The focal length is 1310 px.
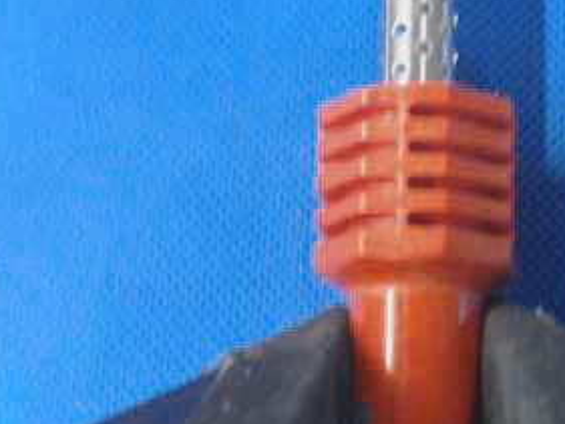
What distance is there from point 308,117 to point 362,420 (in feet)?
0.141

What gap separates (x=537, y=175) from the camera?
15.8cm

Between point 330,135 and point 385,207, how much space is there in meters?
0.013

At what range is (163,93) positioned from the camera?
177 mm

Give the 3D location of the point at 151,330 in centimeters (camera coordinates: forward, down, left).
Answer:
(16.8, 1.5, 1.7)

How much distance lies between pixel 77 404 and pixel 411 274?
49 mm

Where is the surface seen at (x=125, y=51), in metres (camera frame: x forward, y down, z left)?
(0.181, -0.022, 0.021)

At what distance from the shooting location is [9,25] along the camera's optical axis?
0.188 m

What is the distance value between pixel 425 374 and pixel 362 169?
0.96 inches

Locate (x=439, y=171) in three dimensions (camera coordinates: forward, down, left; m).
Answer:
(0.146, -0.005, -0.017)

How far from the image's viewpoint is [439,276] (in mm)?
146

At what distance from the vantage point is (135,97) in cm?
17.9

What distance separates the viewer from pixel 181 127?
175 millimetres

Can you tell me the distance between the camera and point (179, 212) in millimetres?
172

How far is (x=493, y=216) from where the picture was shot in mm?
149

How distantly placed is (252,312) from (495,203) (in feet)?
0.114

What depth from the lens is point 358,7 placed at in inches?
6.76
